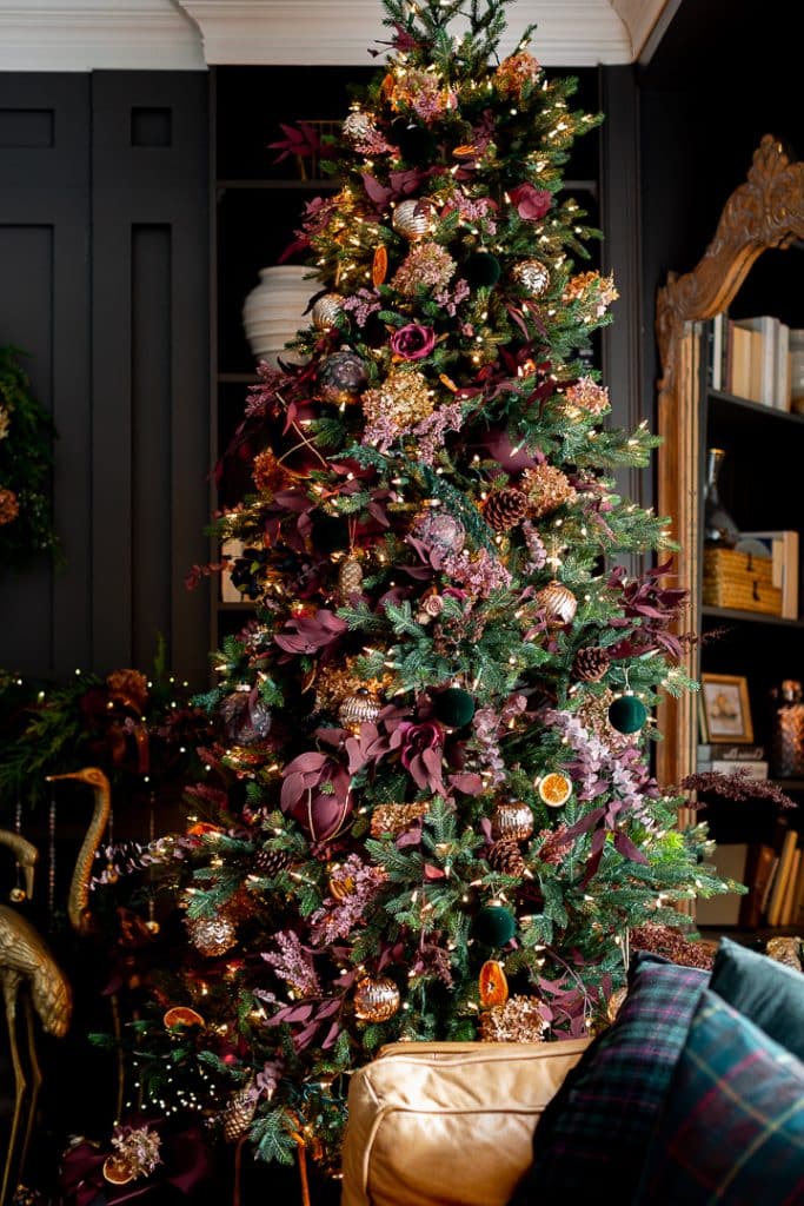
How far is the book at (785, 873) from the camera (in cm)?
320.3
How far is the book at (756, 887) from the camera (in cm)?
322.9
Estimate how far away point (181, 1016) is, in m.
2.195
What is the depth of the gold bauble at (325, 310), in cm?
218.0
